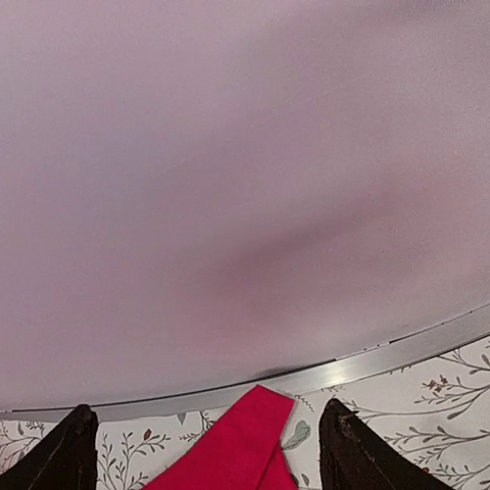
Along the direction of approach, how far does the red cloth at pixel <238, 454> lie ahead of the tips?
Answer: 7.2 centimeters.
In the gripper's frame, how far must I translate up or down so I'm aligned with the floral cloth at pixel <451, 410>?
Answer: Move the gripper 7.6 centimeters down.
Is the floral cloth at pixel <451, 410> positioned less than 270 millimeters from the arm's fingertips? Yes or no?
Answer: yes
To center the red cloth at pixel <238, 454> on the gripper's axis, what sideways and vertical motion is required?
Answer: Move 2.5 centimeters to the right and 14.7 centimeters down.
